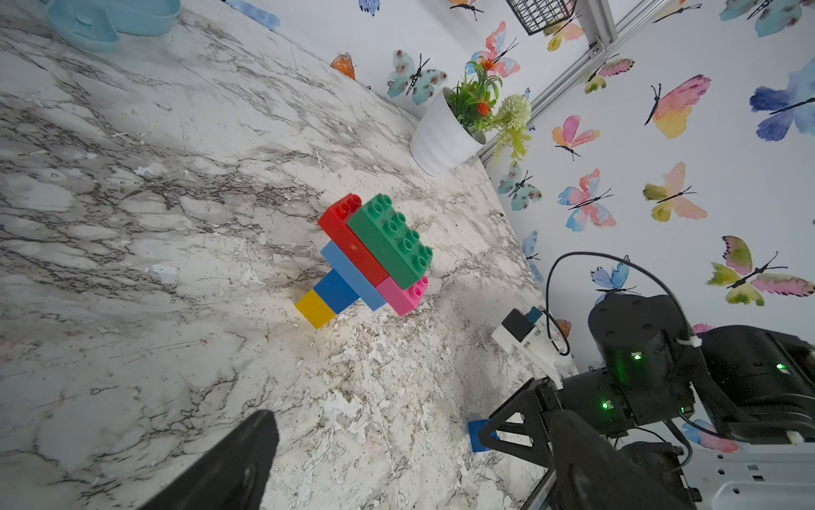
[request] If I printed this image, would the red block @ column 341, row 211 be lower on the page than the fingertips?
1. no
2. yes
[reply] 1. no
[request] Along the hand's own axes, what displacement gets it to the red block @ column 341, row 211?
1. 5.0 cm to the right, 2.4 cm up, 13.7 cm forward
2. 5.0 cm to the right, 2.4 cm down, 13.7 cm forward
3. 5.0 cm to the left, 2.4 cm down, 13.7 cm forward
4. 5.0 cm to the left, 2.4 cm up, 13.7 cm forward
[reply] 4. 5.0 cm to the left, 2.4 cm up, 13.7 cm forward
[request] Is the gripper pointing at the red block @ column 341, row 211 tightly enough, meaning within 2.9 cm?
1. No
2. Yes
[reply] 1. No
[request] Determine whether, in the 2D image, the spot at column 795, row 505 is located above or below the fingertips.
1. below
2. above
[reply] 1. below
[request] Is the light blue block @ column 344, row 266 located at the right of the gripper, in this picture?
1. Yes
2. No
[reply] 2. No
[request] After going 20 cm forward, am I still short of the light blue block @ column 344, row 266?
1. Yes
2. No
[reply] 2. No
